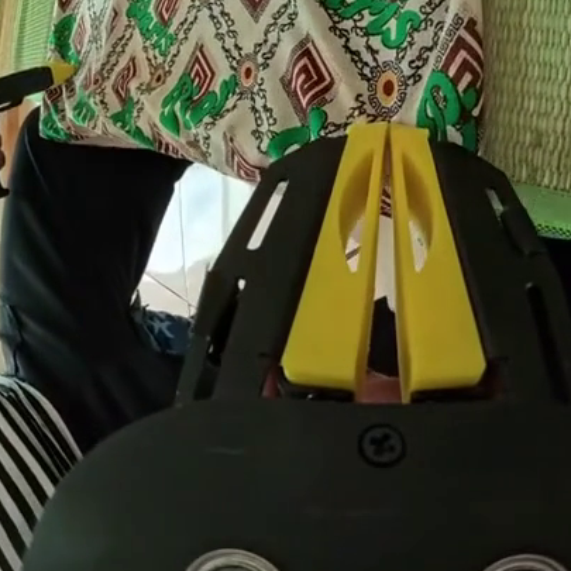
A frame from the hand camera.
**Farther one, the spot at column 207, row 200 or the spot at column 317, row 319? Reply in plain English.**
It would be the spot at column 207, row 200.

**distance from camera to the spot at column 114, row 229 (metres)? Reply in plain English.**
0.61 m or so.

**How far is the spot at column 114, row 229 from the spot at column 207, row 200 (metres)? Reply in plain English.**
About 1.00 m, straight-line.

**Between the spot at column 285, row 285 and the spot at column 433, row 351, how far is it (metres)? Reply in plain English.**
About 0.03 m.

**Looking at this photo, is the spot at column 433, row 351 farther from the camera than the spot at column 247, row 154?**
nope

